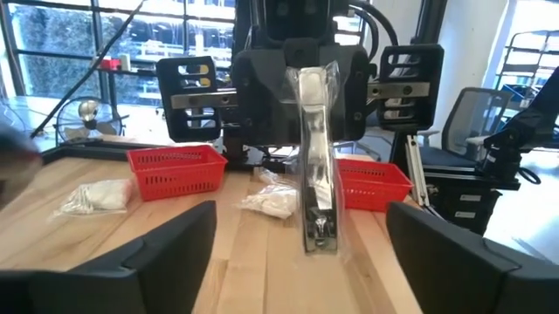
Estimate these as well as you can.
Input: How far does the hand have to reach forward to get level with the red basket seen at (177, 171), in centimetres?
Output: ~33.0 centimetres
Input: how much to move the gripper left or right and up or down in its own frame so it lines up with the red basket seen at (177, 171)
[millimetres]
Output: 180 millimetres left, 120 millimetres down
